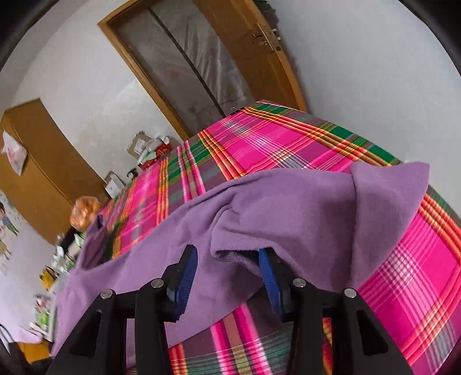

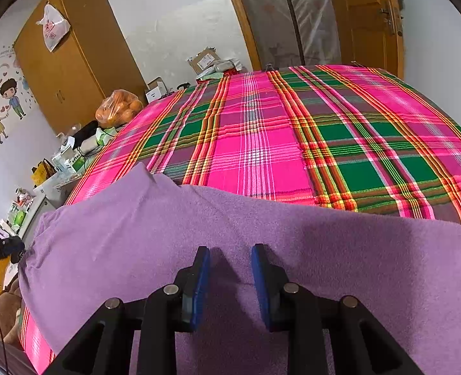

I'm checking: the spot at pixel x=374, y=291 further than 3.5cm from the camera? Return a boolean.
True

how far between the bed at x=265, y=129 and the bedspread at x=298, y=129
4.1cm.

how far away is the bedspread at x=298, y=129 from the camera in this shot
22.1cm.

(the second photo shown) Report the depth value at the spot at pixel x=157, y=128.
35.8cm.

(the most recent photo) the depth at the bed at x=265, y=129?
23.8cm.

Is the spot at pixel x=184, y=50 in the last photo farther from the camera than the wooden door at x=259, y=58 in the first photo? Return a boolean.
True

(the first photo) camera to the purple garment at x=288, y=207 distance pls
14.8cm.

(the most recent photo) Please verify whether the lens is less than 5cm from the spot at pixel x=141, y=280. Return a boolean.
False

